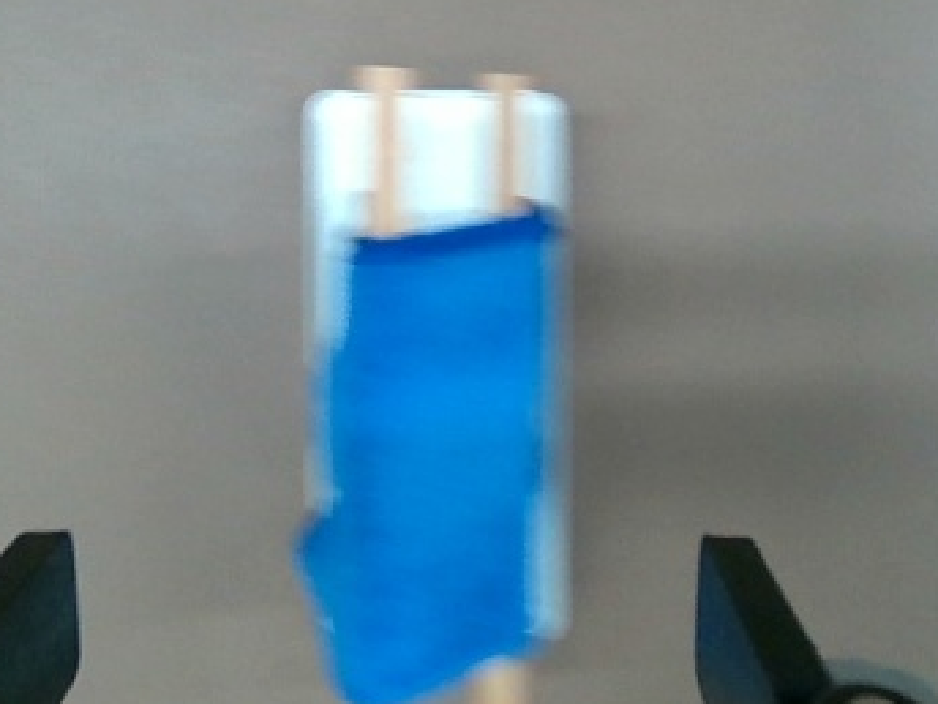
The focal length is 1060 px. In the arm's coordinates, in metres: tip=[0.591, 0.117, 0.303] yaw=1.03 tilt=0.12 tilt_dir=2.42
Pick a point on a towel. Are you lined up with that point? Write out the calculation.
Towel: pixel (437, 448)
Going straight down, the gripper lands at: (411, 414)
Error right in the picture ≈ 0.008 m
Error up in the picture ≈ -0.011 m
Picture right, in the arm's axes = (cos(yaw), sin(yaw)) = (cos(1.03), sin(1.03)) = (0.515, 0.857)
Picture up, in the arm's axes = (-sin(yaw), cos(yaw)) = (-0.857, 0.515)
Move = error right × picture right + error up × picture up = 0.008 × (0.515, 0.857) + (-0.011) × (-0.857, 0.515) = (0.014, 0.001) m
Goal = tip + move = (0.591, 0.117) + (0.014, 0.001) = (0.605, 0.118) m
Length of the move = √(0.014² + 0.001²) = 0.014 m
Lined up (within 0.02 m)? 0.014 < 0.02, so yes
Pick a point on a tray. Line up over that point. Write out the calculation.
Tray: pixel (432, 124)
Going straight down, the gripper lands at: (411, 414)
Error right in the picture ≈ 0.008 m
Error up in the picture ≈ 0.101 m
Picture right, in the arm's axes = (cos(yaw), sin(yaw)) = (cos(1.03), sin(1.03)) = (0.515, 0.857)
Picture up, in the arm's axes = (-sin(yaw), cos(yaw)) = (-0.857, 0.515)
Move = error right × picture right + error up × picture up = 0.008 × (0.515, 0.857) + 0.101 × (-0.857, 0.515) = (-0.082, 0.059) m
Goal = tip + move = (0.591, 0.117) + (-0.082, 0.059) = (0.509, 0.176) m
Length of the move = √((-0.082)² + 0.059²) = 0.101 m
Already lined up (within 0.02 m)? 0.101 ≥ 0.02, so no
